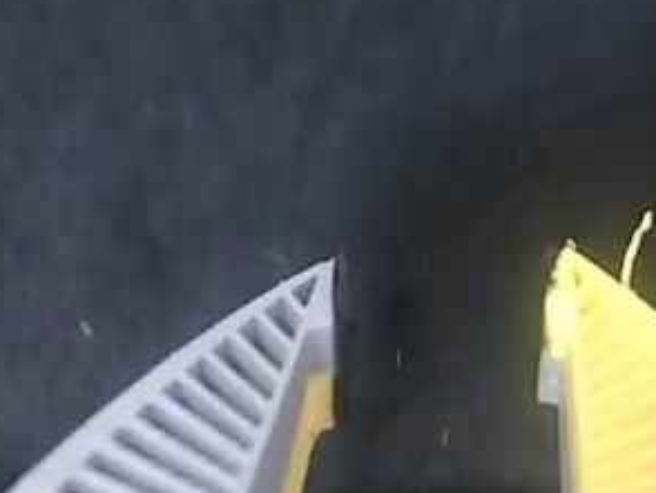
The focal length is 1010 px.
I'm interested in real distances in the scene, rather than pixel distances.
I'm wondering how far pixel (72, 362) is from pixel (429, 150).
Just about 5.4 cm.
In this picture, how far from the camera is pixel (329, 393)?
Roughly 12.0 cm.
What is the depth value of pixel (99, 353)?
About 13.8 cm from the camera.
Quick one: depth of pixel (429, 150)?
12.8 cm.
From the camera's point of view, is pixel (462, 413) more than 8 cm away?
yes
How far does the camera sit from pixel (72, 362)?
13.8 cm from the camera.
